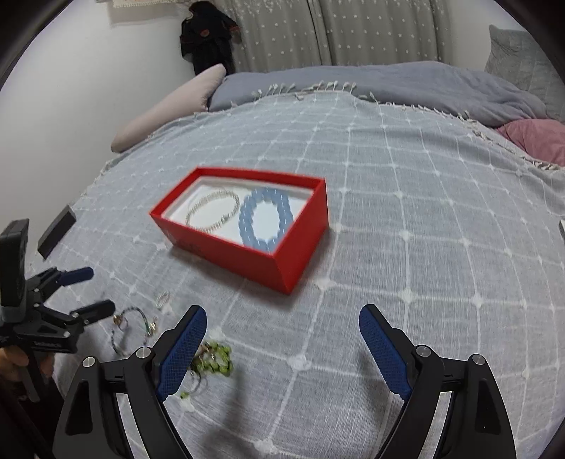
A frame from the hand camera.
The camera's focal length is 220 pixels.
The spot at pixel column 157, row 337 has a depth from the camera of 17.6 cm.
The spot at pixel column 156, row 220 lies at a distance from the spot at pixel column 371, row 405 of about 27.0 cm.
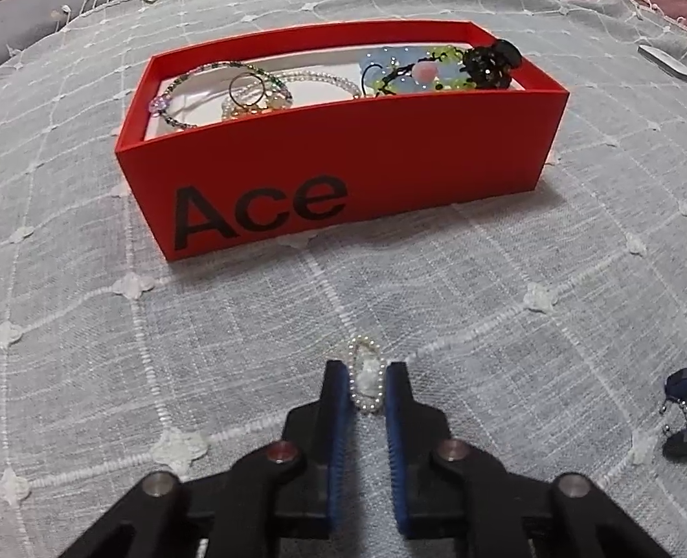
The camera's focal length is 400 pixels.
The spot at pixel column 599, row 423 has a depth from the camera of 10.7 cm.
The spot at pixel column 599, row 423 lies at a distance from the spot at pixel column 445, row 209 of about 10.9 cm.
